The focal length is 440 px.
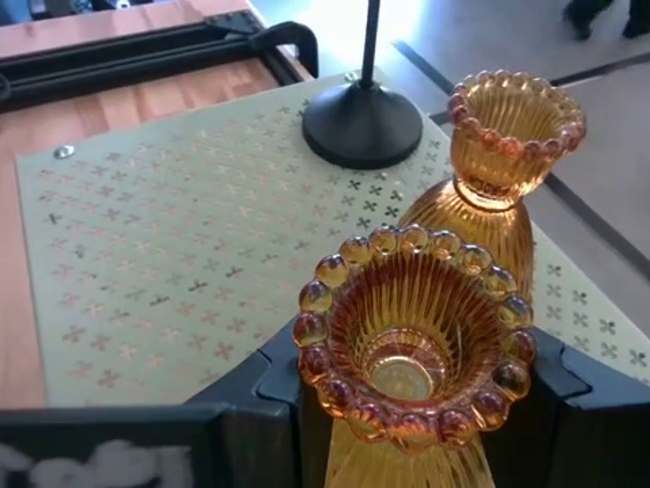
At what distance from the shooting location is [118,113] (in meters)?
0.479

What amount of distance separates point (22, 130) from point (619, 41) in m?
2.804

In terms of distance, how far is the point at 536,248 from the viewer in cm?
19.7

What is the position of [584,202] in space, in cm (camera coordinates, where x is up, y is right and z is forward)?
(15.0, 94.0, 152.5)

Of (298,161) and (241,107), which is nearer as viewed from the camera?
(298,161)

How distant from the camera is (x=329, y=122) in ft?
0.759

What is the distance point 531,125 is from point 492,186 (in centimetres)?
2.0

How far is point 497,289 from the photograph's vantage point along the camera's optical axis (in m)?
0.076

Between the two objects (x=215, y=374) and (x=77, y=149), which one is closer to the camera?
(x=215, y=374)

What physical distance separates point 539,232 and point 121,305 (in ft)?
0.611

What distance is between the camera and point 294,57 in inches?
20.90

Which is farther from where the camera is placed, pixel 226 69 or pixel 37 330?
pixel 226 69

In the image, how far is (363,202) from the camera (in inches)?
8.45

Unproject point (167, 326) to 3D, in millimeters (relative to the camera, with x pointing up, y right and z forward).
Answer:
(-31, -60, 175)

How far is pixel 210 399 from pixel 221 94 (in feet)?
1.594

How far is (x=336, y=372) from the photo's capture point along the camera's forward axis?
0.070m

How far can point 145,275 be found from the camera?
7.51 inches
